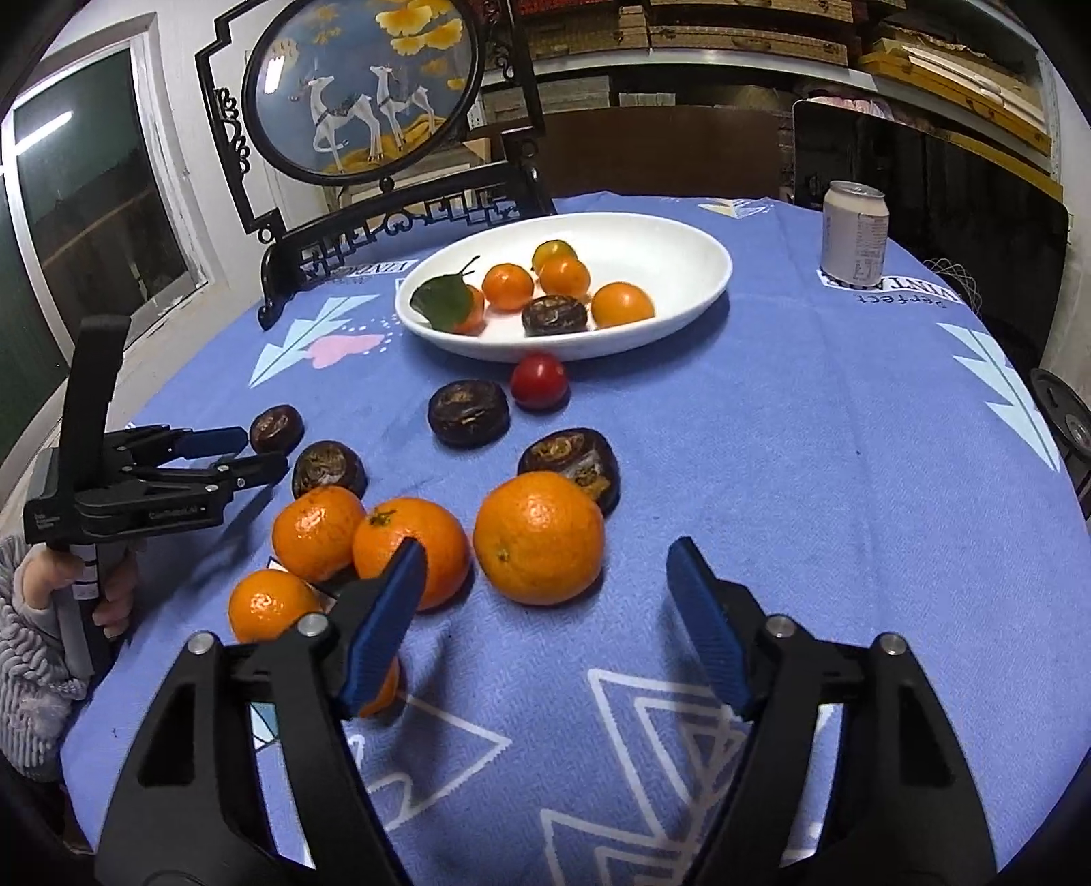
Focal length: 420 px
Which is the wider of the two in real life, the large mandarin or the red cherry tomato located at (539, 382)? Format: JSON
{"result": "large mandarin"}

Answer farther or closer: relative to the camera, which way must the white oval dish located at (682, 239) move to reach the large mandarin? Format: JSON
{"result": "closer"}

Tell me whether the red cherry tomato located at (539, 382) needs to go down or up in the image to reach the large mandarin. Format: JSON
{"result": "down"}

Relative to the photo, should the large mandarin be pushed down or up so it arrives at the white oval dish located at (682, 239)? Format: JSON
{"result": "up"}

In camera depth, does carrying the large mandarin to the red cherry tomato located at (539, 382) take it farther from the lens or closer to the lens? Format: JSON
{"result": "farther"}

